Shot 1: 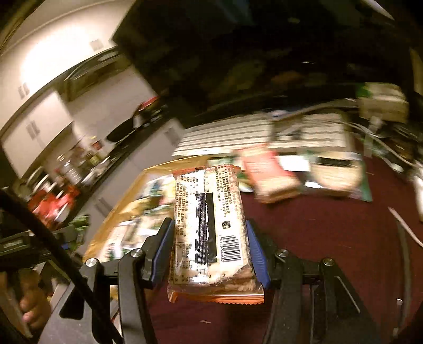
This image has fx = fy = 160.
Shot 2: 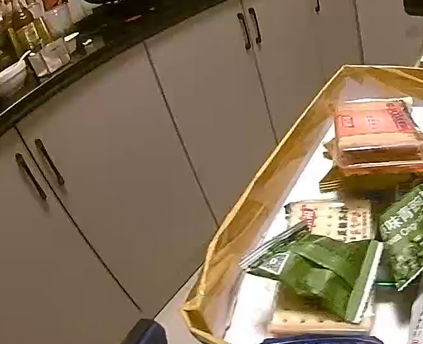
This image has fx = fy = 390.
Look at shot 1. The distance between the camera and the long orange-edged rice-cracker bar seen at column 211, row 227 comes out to 4.1 inches.
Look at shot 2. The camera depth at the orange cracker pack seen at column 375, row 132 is 9.2 inches.
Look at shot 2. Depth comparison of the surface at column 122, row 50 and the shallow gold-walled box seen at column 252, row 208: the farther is the surface at column 122, row 50.
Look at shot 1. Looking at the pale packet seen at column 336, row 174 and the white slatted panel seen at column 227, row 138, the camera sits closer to the pale packet.
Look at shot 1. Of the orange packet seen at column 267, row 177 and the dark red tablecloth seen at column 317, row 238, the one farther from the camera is the orange packet.
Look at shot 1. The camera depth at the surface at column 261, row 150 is 9.8 inches.
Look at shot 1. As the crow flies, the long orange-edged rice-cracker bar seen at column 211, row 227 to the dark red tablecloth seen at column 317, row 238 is 4.9 inches.
